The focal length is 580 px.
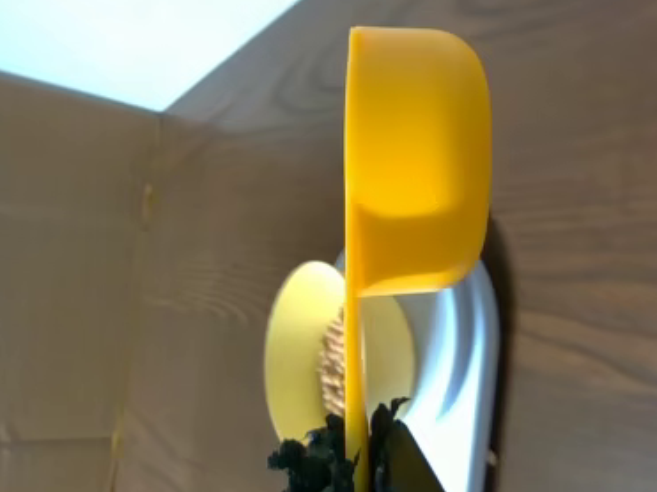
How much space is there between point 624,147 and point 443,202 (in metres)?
0.21

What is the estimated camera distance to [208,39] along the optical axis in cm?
75.6

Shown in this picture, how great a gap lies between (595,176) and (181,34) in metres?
0.61

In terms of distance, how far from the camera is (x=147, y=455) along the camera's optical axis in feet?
2.86

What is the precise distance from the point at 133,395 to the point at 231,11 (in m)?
0.65

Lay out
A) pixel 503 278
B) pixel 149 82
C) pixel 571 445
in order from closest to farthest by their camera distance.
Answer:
pixel 571 445, pixel 503 278, pixel 149 82

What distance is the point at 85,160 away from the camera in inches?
39.95

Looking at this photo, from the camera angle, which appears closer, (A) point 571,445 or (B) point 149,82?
(A) point 571,445

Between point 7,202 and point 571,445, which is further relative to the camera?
point 7,202

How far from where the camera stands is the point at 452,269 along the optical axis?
0.405 feet

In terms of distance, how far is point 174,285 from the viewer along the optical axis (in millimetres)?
871

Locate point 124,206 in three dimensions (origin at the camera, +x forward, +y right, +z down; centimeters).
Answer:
(104.5, -36.5, -7.1)

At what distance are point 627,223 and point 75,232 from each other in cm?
93.2

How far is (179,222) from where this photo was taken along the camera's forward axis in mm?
887

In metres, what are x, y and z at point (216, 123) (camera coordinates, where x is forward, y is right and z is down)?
(0.802, -0.153, -0.169)

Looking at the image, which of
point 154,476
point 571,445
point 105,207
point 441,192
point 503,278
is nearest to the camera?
point 441,192

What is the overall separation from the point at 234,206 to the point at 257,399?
0.791ft

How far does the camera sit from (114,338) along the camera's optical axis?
1.03 metres

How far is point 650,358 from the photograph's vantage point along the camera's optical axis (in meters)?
0.25

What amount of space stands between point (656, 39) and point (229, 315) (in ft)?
1.70

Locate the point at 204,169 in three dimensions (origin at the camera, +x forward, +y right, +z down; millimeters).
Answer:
(822, -174, -108)

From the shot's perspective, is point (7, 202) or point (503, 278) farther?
point (7, 202)

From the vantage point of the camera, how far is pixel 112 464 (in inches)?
40.50
